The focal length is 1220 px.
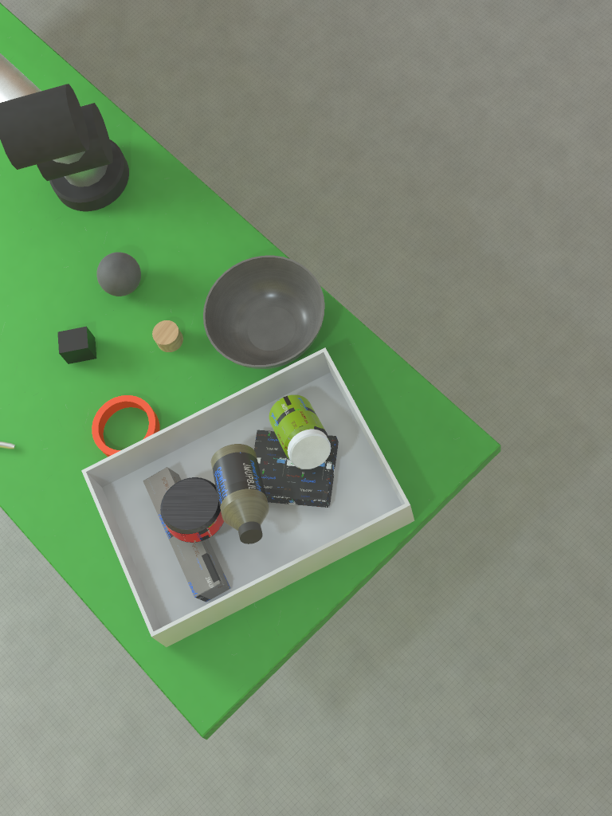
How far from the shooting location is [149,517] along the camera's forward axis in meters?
1.729

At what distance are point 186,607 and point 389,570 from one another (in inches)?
29.25

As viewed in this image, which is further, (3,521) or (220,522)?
(3,521)

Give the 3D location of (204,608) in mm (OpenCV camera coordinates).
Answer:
(-133, 262, 1593)

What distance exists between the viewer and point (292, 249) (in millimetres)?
2630

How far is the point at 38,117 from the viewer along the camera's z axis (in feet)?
5.420

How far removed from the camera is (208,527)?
161.7cm

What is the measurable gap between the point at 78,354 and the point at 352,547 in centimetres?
51.2

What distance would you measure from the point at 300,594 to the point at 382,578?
2.296 ft

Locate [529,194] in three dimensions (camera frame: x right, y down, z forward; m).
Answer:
(0.475, -0.455, 2.588)

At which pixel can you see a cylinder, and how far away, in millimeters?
(167, 336), 1802 millimeters

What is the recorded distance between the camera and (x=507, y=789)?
216.2 centimetres

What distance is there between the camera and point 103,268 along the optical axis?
1.820m

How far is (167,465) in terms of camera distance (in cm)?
175.3

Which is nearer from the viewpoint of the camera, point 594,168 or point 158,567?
point 158,567

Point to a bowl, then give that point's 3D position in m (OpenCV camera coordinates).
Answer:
(264, 311), at (-0.062, -0.143, 1.818)

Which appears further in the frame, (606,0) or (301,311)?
(606,0)

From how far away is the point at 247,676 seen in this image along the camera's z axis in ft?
5.340

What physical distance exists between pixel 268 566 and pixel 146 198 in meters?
0.638
